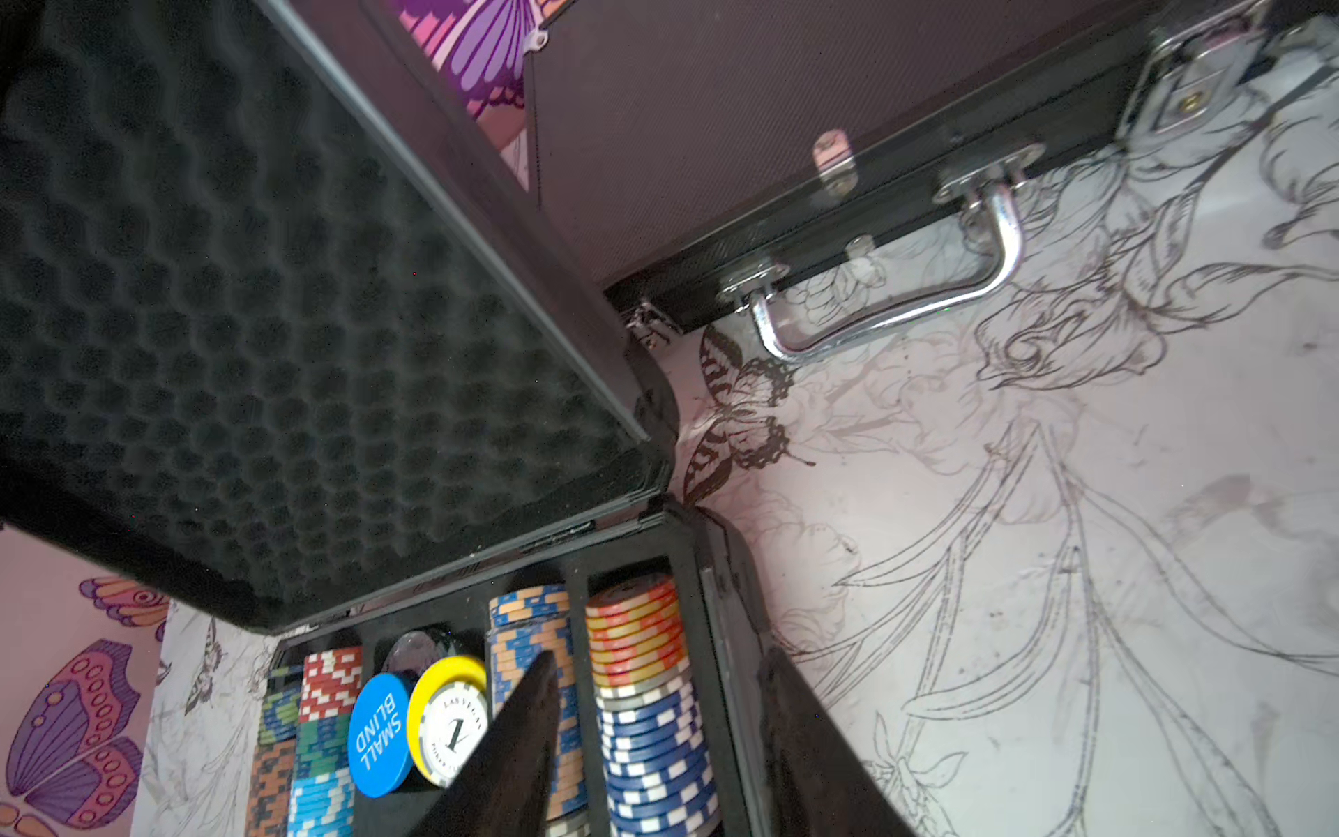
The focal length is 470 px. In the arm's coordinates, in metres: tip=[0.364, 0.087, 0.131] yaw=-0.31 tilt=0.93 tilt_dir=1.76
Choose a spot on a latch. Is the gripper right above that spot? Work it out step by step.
Latch: at (1188, 95)
Where the gripper would land: (819, 630)
Error right in the picture ≈ 0.137 m
Error up in the picture ≈ 0.155 m
Picture right, in the arm's axes = (cos(yaw), sin(yaw)) = (cos(-0.31), sin(-0.31)) = (0.952, -0.305)
Picture up, in the arm's axes = (-sin(yaw), cos(yaw)) = (0.305, 0.952)
Move = error right × picture right + error up × picture up = 0.137 × (0.952, -0.305) + 0.155 × (0.305, 0.952) = (0.178, 0.106) m
New position = tip + move = (0.364, 0.087) + (0.178, 0.106) = (0.542, 0.193) m
Distance to move = √(0.178² + 0.106²) = 0.207 m
Lined up (within 0.02 m)? 0.207 ≥ 0.02, so no
